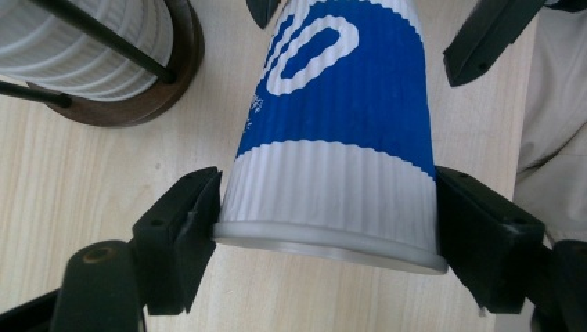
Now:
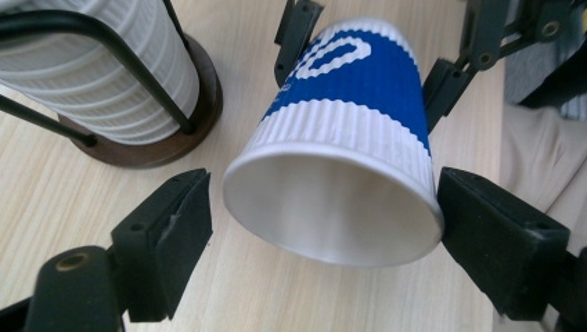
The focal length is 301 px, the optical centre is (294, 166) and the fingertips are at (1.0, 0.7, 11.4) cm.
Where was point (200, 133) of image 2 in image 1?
[182, 81]
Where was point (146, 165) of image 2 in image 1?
[129, 122]
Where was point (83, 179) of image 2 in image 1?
[68, 142]
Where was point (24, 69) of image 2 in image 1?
out of view
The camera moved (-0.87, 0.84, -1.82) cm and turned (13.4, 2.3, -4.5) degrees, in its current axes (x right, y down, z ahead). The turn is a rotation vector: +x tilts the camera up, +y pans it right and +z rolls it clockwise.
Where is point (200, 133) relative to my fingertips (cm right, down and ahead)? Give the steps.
Same point in image 1: (182, 81)
Lens distortion: small
Corrected for the turn = (182, 81) rotated by (-13.4, -2.3, 4.5) degrees = (177, 144)
Parallax in x = 177 - 200 = -23 px
Pixels from centre = 177 - 294 = -117 px
Depth = (focal length * move right - pixels from centre * move ahead) / parallax = (301 * (-0.87) - (-117) * (-1.82)) / (-23) = (-261.87 - 212.94) / (-23) = -474.81 / (-23) = 20.6 cm
Right of the camera = (x - centre x) * depth / focal length = (200 - 294) * 20.6 / 301 = -6.4 cm
Down from the camera = (y - centre y) * depth / focal length = (133 - 166) * 20.6 / 301 = -2.3 cm
From the fingertips = (right, down, depth) - fingertips = (-6.4, -2.3, 20.6) - (1.0, 0.7, 11.4) = (-7.4, -3.0, 9.2) cm
Would the fingertips close on that exact spot? no
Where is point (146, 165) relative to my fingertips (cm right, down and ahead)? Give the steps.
Same point in image 1: (129, 122)
Lens distortion: small
Corrected for the turn = (129, 122) rotated by (-13.4, -2.3, 4.5) degrees = (116, 179)
Parallax in x = 116 - 146 = -30 px
Pixels from centre = 116 - 294 = -178 px
Depth = (focal length * move right - pixels from centre * move ahead) / parallax = (301 * (-0.87) - (-178) * (-1.82)) / (-30) = (-261.87 - 323.96) / (-30) = -585.83 / (-30) = 19.5 cm
Right of the camera = (x - centre x) * depth / focal length = (146 - 294) * 19.5 / 301 = -9.6 cm
Down from the camera = (y - centre y) * depth / focal length = (165 - 166) * 19.5 / 301 = -0.1 cm
From the fingertips = (right, down, depth) - fingertips = (-9.6, -0.1, 19.5) - (1.0, 0.7, 11.4) = (-10.6, -0.8, 8.1) cm
Would the fingertips close on that exact spot? no
